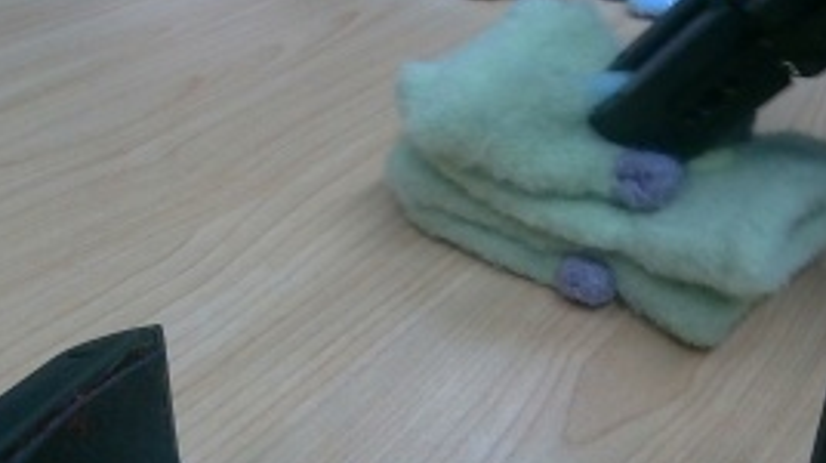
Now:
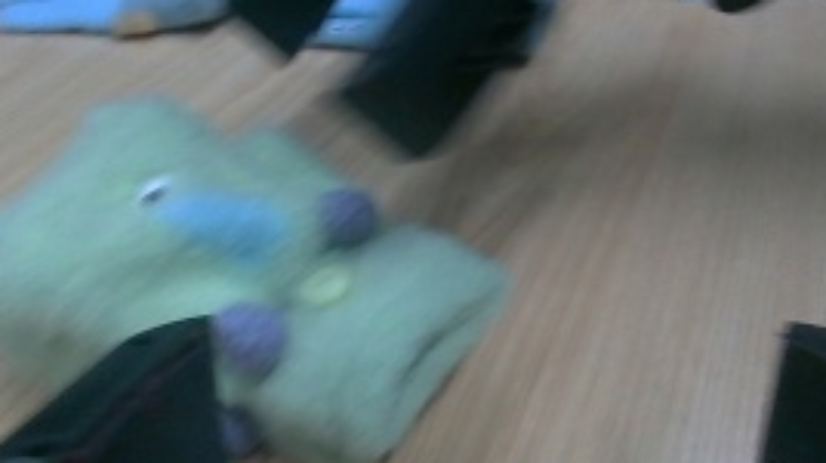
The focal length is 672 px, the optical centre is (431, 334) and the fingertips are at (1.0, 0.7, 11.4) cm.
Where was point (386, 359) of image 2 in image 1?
[779, 208]
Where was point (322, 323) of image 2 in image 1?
[707, 182]
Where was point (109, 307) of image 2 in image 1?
[534, 143]
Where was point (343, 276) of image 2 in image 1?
[728, 153]
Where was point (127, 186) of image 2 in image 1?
[560, 51]
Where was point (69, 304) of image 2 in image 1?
[504, 134]
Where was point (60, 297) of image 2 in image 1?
[494, 129]
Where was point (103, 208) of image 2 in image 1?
[538, 65]
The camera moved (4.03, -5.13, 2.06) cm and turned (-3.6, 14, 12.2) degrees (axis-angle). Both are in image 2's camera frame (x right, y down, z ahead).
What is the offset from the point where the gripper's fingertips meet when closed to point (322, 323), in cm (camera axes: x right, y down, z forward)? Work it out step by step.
Match in image 1: (707, 182)
Lens distortion: small
Corrected for the turn = (707, 182) rotated by (3.6, -14, -12.2) degrees = (494, 112)
Shift in y = 112 - 323 = -211 px
Pixels from centre = 112 - 334 = -222 px
Depth = (focal length * move down - pixels from centre * move ahead) / shift = (672 * (-5.13) - (-222) * 2.06) / (-211) = (-3447.36 - (-457.32)) / (-211) = -2990.04 / (-211) = 14.2 cm
Right of the camera = (x - centre x) * depth / focal length = (322 - 431) * 14.2 / 672 = -2.3 cm
Down from the camera = (y - centre y) * depth / focal length = (323 - 334) * 14.2 / 672 = -0.2 cm
From the fingertips = (right, down, depth) - fingertips = (-2.3, -0.2, 14.2) - (1.0, 0.7, 11.4) = (-3.3, -0.9, 2.8) cm
Is that point where the fingertips would close? no
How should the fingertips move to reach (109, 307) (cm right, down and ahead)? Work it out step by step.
Match in image 1: (534, 143)
Lens distortion: small
Corrected for the turn = (534, 143) rotated by (3.6, -14, -12.2) degrees = (322, 96)
Shift in x = 322 - 109 = 213 px
Pixels from centre = 322 - 431 = -109 px
Depth = (focal length * move right - pixels from centre * move ahead) / shift = (672 * 4.03 - (-109) * 2.06) / 213 = (2708.16 - (-224.54)) / 213 = 2932.7 / 213 = 13.8 cm
Right of the camera = (x - centre x) * depth / focal length = (109 - 431) * 13.8 / 672 = -6.6 cm
Down from the camera = (y - centre y) * depth / focal length = (307 - 334) * 13.8 / 672 = -0.6 cm
From the fingertips = (right, down, depth) - fingertips = (-6.6, -0.6, 13.8) - (1.0, 0.7, 11.4) = (-7.6, -1.3, 2.4) cm
Is that point where the fingertips would close? no
